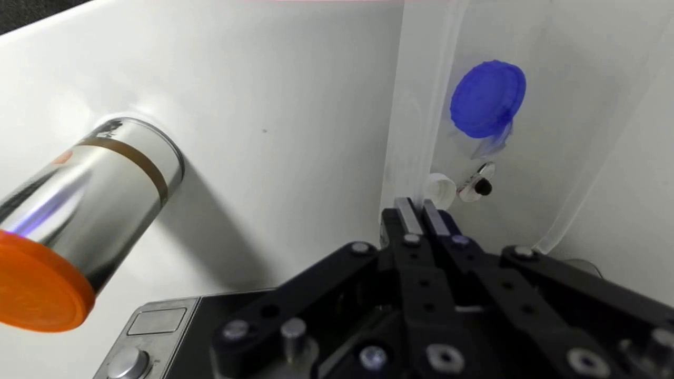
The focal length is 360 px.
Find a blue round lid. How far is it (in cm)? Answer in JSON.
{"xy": [488, 98], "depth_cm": 22.3}
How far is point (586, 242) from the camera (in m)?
0.295
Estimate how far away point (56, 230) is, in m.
0.186
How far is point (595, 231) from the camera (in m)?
0.288
